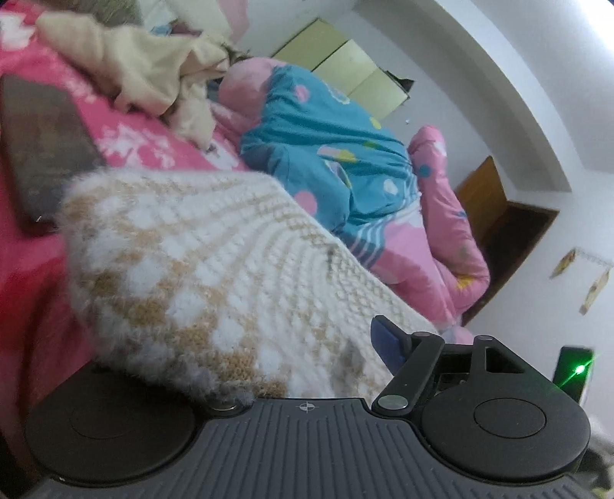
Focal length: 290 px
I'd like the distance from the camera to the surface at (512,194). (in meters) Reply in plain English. The surface at (512,194) appears at a camera distance of 2.48 m.
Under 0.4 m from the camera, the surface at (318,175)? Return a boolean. false
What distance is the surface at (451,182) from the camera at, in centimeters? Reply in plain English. From where the picture was taken, the surface at (451,182) is about 246 cm away.
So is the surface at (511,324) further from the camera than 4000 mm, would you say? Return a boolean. false
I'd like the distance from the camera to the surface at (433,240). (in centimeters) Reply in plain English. The distance between the lens and the surface at (433,240) is 98 cm.
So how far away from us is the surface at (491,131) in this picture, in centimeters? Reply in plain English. The range from the camera to the surface at (491,131) is 227 cm.
